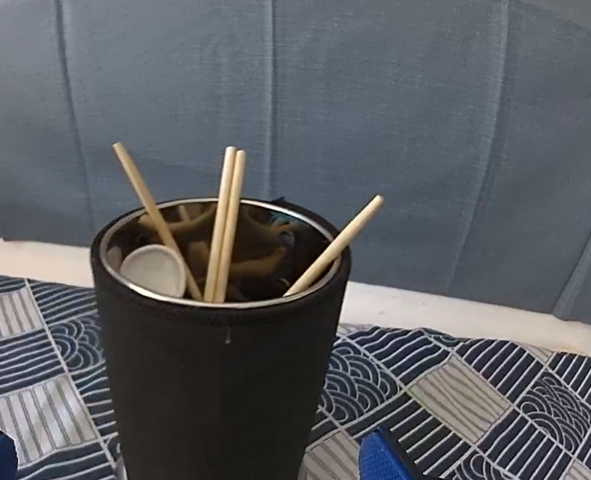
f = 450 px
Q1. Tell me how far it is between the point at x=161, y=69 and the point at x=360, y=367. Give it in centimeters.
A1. 31.8 centimeters.

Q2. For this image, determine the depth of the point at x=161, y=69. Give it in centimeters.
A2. 38.6 centimeters.

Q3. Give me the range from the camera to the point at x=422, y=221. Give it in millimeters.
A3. 428 millimeters.

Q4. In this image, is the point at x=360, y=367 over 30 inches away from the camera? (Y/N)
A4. N.

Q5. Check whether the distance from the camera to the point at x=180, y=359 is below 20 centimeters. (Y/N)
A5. Y.

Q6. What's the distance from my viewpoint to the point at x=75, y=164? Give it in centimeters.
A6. 43.3 centimeters.

